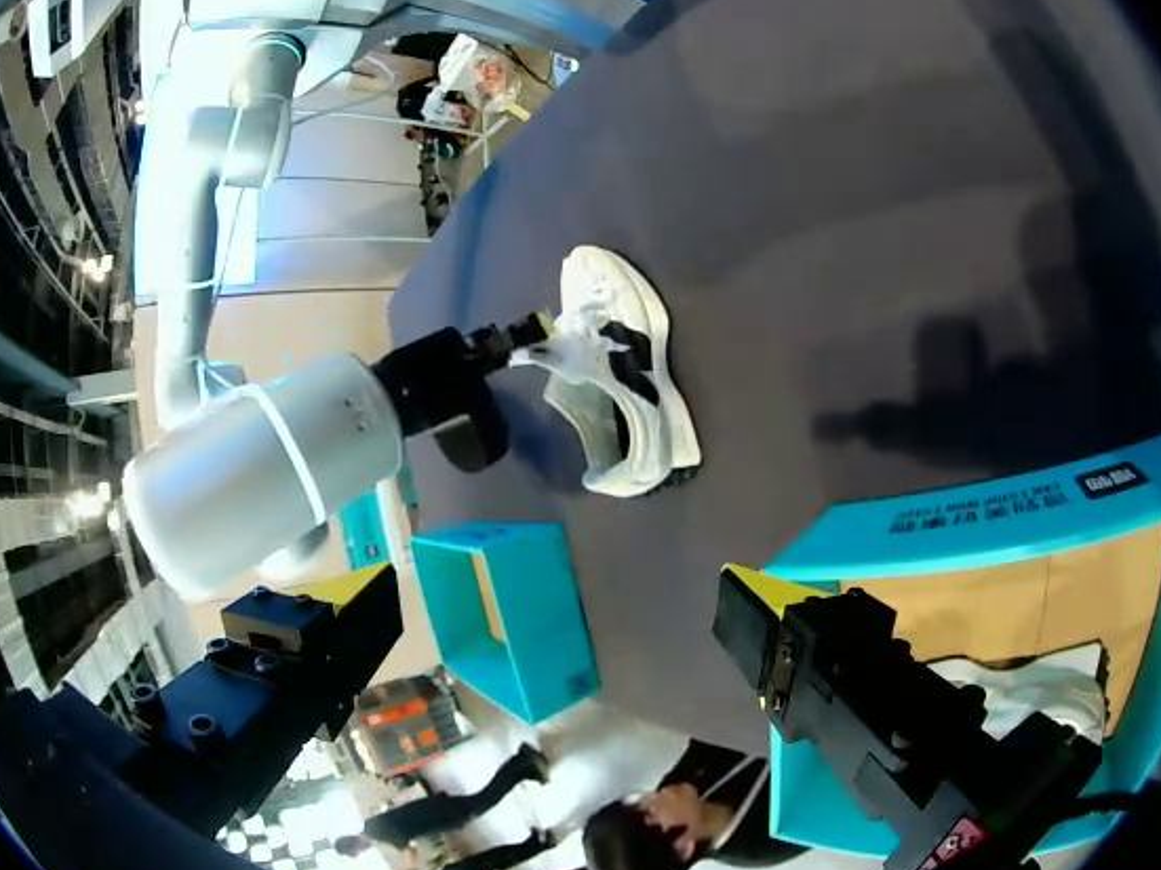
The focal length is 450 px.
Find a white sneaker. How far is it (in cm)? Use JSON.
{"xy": [612, 388], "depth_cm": 41.9}
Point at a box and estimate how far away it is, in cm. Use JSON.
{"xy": [500, 584], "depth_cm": 57.8}
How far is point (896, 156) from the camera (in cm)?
24.7
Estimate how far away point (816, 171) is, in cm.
31.1
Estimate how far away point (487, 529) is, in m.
0.755
